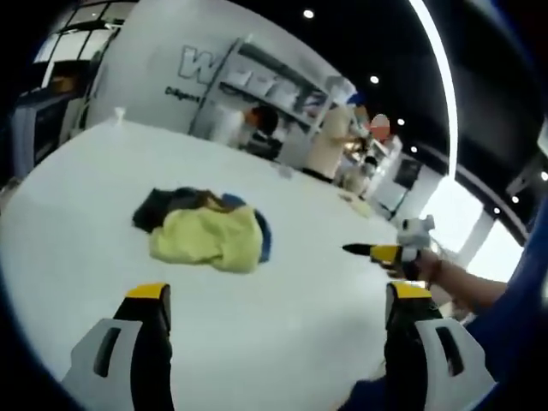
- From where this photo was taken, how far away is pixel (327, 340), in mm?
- I'd say 246 mm.
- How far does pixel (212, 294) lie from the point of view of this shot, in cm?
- It's about 24.0 cm away.
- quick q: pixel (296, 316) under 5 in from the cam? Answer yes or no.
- no
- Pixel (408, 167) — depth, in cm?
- Depth: 179.0 cm.
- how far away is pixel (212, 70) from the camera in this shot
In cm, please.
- It's about 191.6 cm away.
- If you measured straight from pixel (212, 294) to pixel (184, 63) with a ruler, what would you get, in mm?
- Somewhere around 2748 mm.
